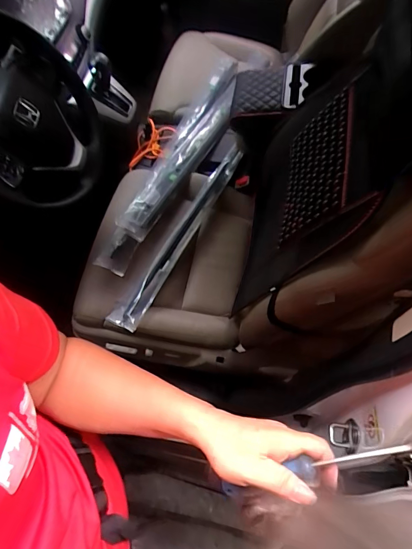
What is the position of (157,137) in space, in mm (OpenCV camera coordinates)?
(-150, -424, 1138)

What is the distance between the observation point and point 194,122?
1085 millimetres

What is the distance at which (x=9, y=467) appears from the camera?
27.5 centimetres

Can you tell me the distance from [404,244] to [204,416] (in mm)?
305

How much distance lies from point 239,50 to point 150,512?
5.373ft

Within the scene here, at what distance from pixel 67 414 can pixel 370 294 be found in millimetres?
405

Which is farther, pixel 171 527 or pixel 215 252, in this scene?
pixel 171 527

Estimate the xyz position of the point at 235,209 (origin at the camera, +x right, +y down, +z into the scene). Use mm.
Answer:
(82, -183, 1037)

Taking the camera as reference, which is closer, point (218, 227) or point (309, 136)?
point (309, 136)

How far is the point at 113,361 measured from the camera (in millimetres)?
446

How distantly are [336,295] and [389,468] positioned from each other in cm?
25.8

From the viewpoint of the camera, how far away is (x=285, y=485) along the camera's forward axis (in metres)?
0.344

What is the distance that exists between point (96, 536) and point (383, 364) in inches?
14.38

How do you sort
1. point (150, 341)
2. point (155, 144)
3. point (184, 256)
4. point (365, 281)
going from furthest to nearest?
point (155, 144), point (184, 256), point (150, 341), point (365, 281)

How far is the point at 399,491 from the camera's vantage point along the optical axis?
0.454 m

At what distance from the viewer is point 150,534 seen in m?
1.224

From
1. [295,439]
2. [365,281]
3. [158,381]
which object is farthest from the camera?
[365,281]

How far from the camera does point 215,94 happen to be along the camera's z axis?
3.862ft

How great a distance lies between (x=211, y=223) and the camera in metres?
1.024

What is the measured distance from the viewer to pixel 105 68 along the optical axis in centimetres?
93.2

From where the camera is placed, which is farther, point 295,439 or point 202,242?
point 202,242

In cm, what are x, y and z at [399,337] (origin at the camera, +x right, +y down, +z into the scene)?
(20.6, 6.7, 39.1)

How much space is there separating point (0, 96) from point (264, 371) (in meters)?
0.774
